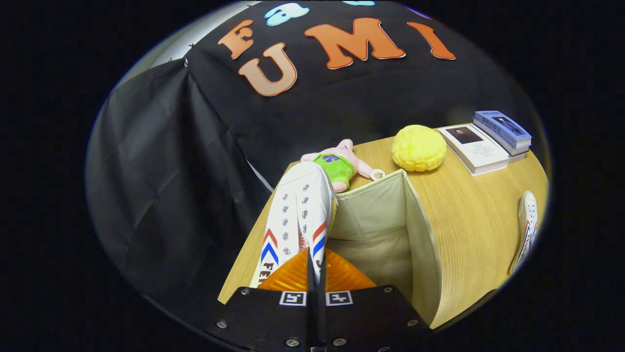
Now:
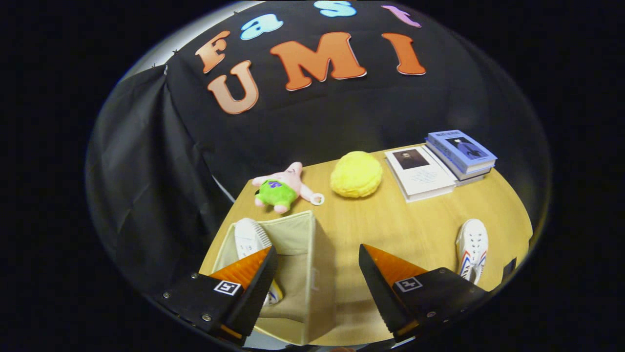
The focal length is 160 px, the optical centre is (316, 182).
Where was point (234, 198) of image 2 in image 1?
[272, 186]
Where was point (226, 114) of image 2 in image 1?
[262, 97]
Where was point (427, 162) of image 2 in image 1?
[480, 138]
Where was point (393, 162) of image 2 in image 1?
[449, 137]
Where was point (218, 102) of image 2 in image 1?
[252, 85]
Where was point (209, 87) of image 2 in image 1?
[240, 71]
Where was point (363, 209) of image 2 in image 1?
[431, 183]
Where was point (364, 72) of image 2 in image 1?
[403, 53]
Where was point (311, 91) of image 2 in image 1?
[352, 71]
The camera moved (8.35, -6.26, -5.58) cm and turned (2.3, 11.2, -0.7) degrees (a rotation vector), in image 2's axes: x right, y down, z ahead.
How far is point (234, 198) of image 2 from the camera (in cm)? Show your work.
In image 1: (272, 186)
Lens distortion: too large to triangulate
Depth: about 108.4 cm
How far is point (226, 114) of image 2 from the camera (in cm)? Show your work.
In image 1: (262, 97)
Lens distortion: too large to triangulate
Depth: about 68.8 cm
